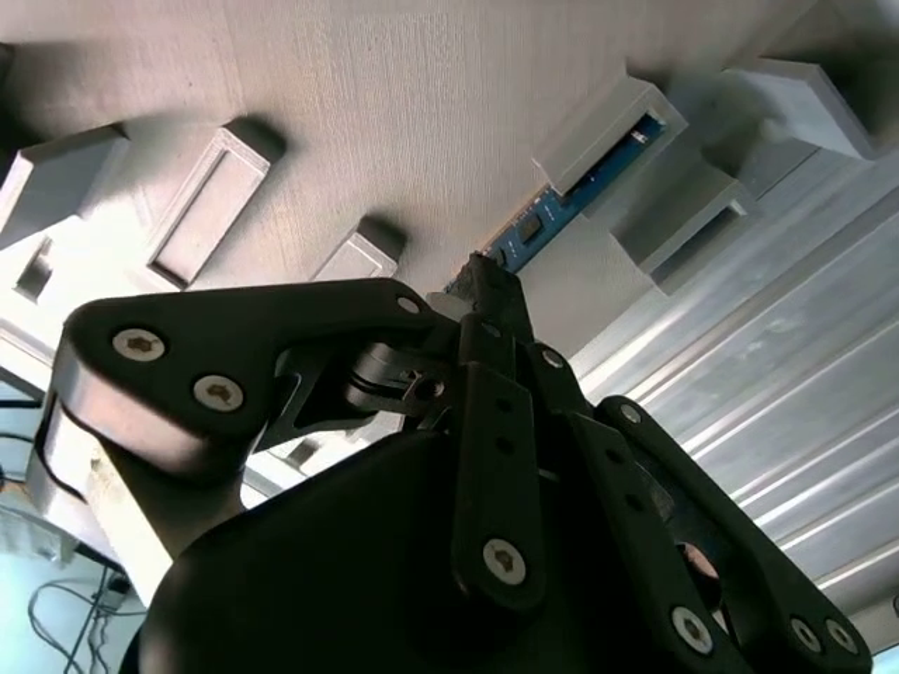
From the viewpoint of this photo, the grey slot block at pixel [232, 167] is 0.162 m away.
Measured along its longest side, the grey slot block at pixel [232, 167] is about 0.057 m.
